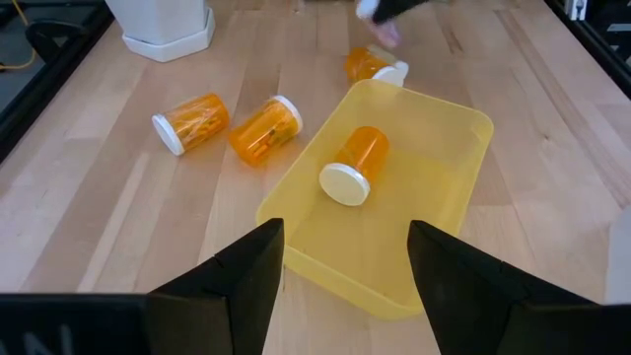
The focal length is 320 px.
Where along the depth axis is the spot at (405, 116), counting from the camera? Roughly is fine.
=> Approx. 31 cm
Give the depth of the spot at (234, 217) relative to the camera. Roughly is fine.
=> Approx. 30 cm
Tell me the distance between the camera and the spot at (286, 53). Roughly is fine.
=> Approx. 45 cm
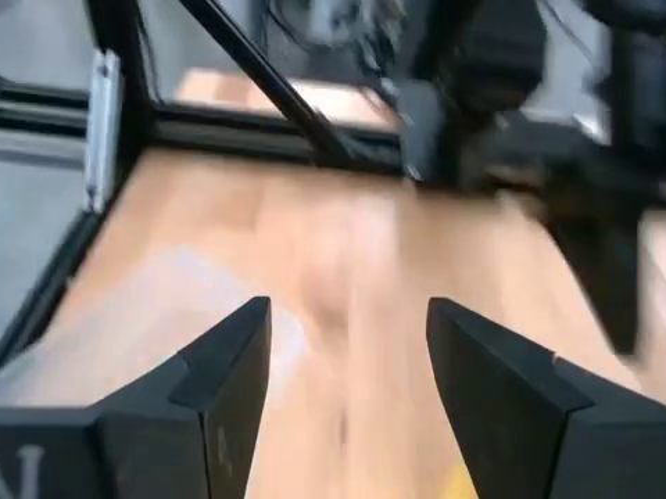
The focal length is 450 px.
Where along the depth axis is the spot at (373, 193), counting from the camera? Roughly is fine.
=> Approx. 50 cm
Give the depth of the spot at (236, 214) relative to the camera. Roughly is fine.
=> Approx. 44 cm
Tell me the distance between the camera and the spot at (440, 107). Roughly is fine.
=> Approx. 50 cm
